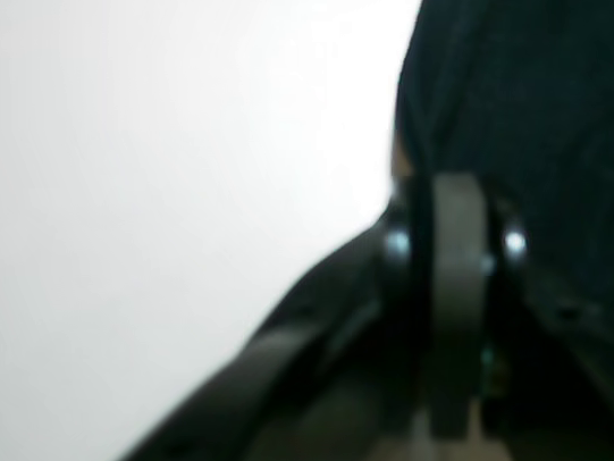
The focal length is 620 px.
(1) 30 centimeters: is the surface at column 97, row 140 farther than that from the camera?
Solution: No
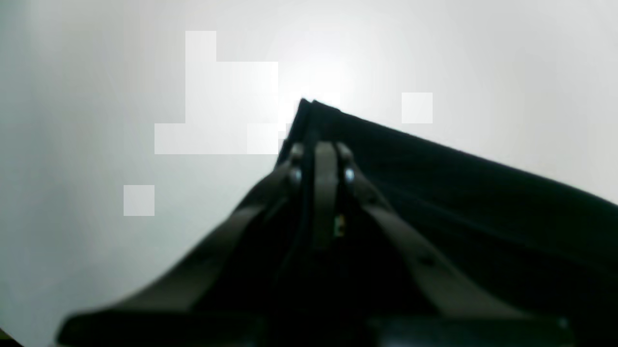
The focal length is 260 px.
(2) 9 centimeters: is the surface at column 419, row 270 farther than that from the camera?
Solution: No
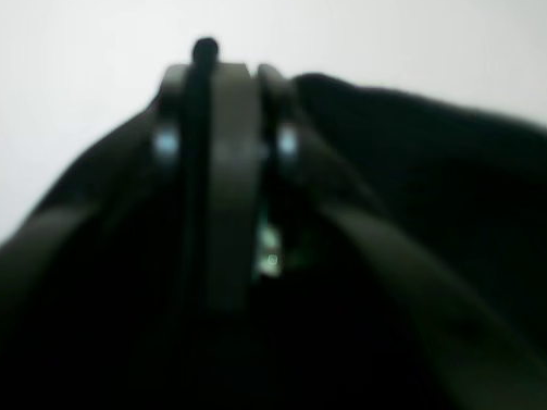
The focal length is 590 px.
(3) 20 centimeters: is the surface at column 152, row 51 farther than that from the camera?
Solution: No
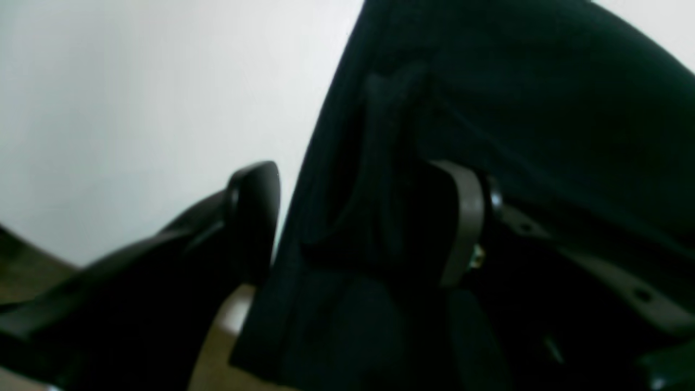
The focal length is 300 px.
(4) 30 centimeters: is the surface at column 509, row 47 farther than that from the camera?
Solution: No
